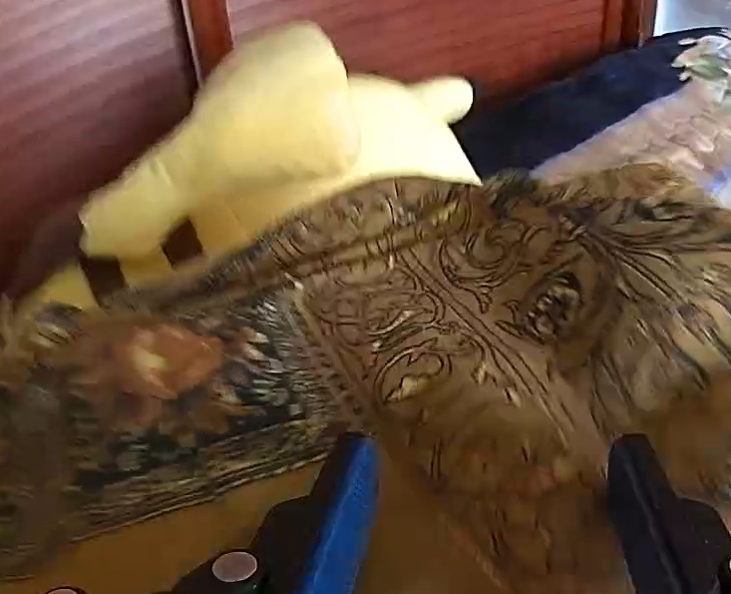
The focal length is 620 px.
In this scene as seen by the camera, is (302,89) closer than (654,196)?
No

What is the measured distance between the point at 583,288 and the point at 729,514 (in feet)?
0.207

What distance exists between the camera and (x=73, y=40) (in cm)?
53.3

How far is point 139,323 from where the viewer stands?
168 millimetres

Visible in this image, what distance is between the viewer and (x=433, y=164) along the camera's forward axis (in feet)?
1.339

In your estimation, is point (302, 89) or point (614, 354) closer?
point (614, 354)

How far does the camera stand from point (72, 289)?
0.357 meters

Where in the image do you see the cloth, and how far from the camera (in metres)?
(498, 336), 0.142 metres

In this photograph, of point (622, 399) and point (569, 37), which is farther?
point (569, 37)

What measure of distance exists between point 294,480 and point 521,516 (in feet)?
0.167

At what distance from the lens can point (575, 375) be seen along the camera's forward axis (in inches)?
4.94

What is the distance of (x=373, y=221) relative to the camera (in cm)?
18.9

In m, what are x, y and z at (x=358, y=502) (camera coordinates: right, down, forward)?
(-0.002, 0.034, 0.100)

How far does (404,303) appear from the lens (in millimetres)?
160

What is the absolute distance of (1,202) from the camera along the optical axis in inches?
22.50

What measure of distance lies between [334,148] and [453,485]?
0.256 m

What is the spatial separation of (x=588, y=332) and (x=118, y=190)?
0.964 feet

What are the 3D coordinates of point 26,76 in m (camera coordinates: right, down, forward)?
(-0.343, -0.209, 0.522)
